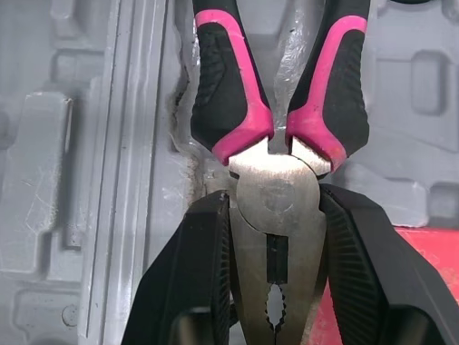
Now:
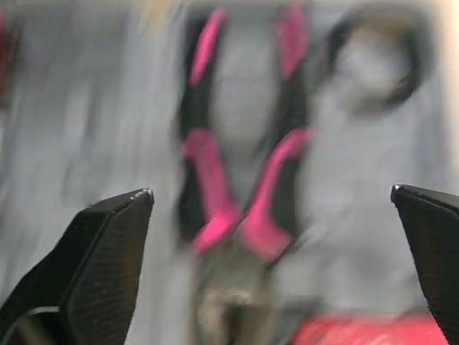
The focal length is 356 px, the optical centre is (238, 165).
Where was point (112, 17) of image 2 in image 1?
out of view
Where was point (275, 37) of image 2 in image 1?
out of view
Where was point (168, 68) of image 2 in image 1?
out of view
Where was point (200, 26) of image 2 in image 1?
out of view
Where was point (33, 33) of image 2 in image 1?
out of view
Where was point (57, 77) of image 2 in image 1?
out of view
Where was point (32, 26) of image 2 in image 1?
out of view
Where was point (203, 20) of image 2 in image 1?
out of view
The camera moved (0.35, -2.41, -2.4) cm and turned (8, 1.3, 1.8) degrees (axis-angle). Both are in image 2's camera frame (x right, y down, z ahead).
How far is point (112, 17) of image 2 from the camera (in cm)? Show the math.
Match in image 1: out of view, so can't triangulate
Estimated depth: about 19.6 cm
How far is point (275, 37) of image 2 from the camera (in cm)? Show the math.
Match in image 1: out of view, so can't triangulate
Estimated depth: about 18.7 cm
